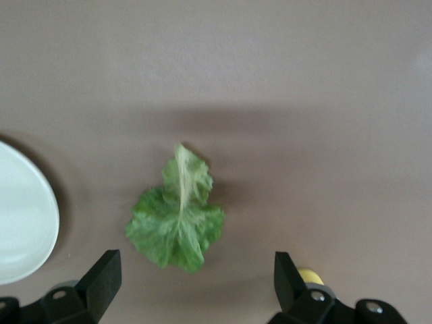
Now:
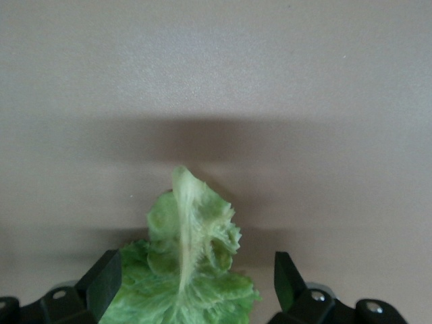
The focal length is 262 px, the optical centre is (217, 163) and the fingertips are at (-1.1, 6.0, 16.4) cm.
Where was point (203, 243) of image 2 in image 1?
[192, 185]
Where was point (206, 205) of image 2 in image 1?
[192, 163]
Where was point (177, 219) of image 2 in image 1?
[177, 171]
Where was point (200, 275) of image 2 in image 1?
[191, 203]
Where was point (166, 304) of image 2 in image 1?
[173, 218]
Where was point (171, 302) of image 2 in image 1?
[176, 217]
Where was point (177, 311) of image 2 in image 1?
[179, 223]
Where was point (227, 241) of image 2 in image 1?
[205, 184]
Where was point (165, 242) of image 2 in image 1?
[172, 185]
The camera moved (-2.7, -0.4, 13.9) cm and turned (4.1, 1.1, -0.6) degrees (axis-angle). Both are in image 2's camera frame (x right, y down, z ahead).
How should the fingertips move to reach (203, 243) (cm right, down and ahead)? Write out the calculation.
Match in image 1: (192, 185)
Lens distortion: small
With the camera's turn undone = (192, 185) rotated by (-4.1, -1.1, 0.6) degrees = (186, 204)
Parallax in y = 204 - 243 = -39 px
Pixels from centre = 204 - 163 = 41 px
Depth = (focal length * move down - pixels from centre * move ahead) / parallax = (262 * (-0.4) - 41 * 13.9) / (-39) = (-104.8 - 569.9) / (-39) = -674.7 / (-39) = 17.3 cm
Right of the camera = (x - centre x) * depth / focal length = (203 - 217) * 17.3 / 262 = -0.9 cm
Down from the camera = (y - centre y) * depth / focal length = (243 - 163) * 17.3 / 262 = 5.3 cm
Offset = (right, down, depth) - fingertips = (-0.9, 5.3, 17.3) - (-1.1, 6.0, 16.4) = (0.2, -0.7, 0.9) cm
Between the fingers? maybe
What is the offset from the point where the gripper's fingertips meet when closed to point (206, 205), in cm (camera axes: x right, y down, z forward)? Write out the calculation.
Match in image 1: (192, 163)
Lens distortion: small
With the camera's turn undone = (192, 163) rotated by (-4.1, -1.1, 0.6) degrees = (187, 182)
Parallax in y = 182 - 205 = -23 px
Pixels from centre = 182 - 163 = 19 px
Depth = (focal length * move down - pixels from centre * move ahead) / parallax = (262 * (-0.4) - 19 * 13.9) / (-23) = (-104.8 - 264.1) / (-23) = -368.9 / (-23) = 16.0 cm
Right of the camera = (x - centre x) * depth / focal length = (206 - 217) * 16.0 / 262 = -0.7 cm
Down from the camera = (y - centre y) * depth / focal length = (205 - 163) * 16.0 / 262 = 2.6 cm
Offset = (right, down, depth) - fingertips = (-0.7, 2.6, 16.0) - (-1.1, 6.0, 16.4) = (0.4, -3.4, -0.4) cm
Between the fingers? no
